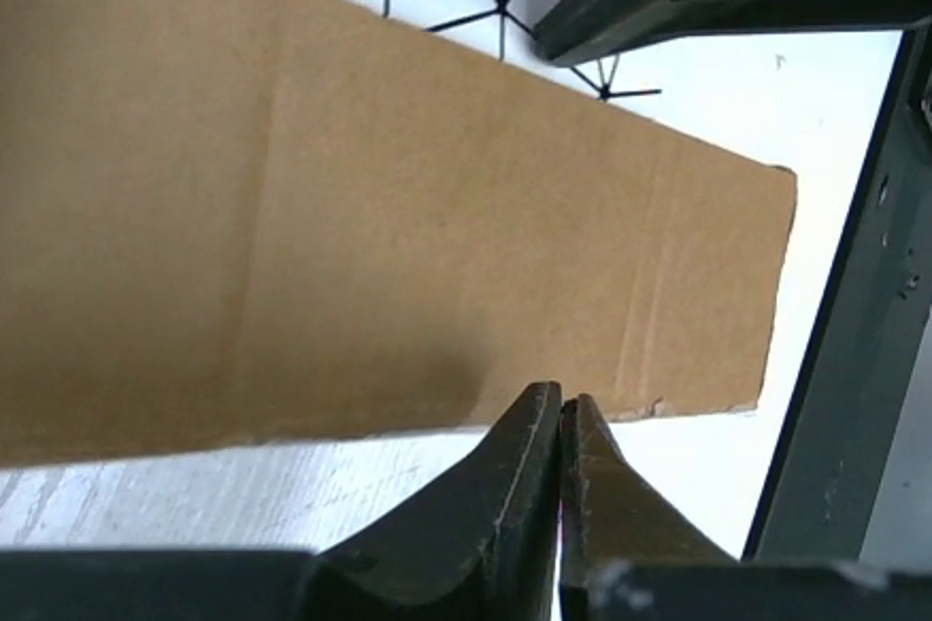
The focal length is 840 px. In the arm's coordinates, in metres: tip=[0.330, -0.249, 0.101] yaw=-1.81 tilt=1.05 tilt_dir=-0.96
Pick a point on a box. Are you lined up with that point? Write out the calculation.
Box: at (233, 207)
Where the gripper would land if lowered vertically: (476, 387)
Gap right in the image ≈ -0.048 m
Gap up in the image ≈ 0.037 m
Image right, in the arm's axes = (cos(yaw), sin(yaw)) = (cos(-1.81), sin(-1.81)) = (-0.237, -0.972)
Image up, in the arm's axes = (-sin(yaw), cos(yaw)) = (0.972, -0.237)
Move = gap right * image right + gap up * image up = -0.048 * (-0.237, -0.972) + 0.037 * (0.972, -0.237) = (0.047, 0.038) m
New position = tip + move = (0.330, -0.249) + (0.047, 0.038) = (0.377, -0.211) m
Distance to move = sqrt(0.047^2 + 0.038^2) = 0.060 m
Lined up (within 0.02 m)? 0.060 >= 0.02, so no
